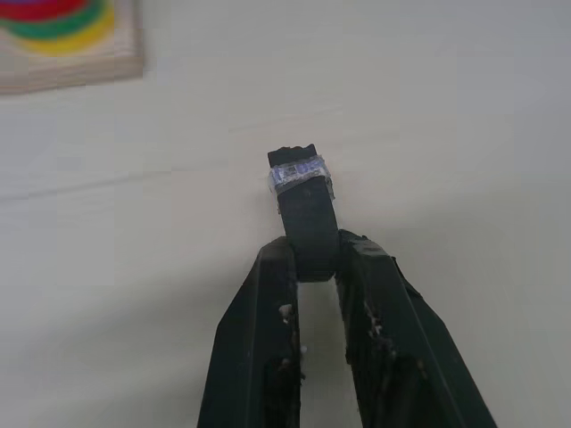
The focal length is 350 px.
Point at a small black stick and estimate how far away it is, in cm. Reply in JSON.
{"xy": [302, 201], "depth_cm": 9.5}
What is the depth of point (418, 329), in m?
0.06
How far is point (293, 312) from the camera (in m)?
0.07
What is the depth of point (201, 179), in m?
0.15
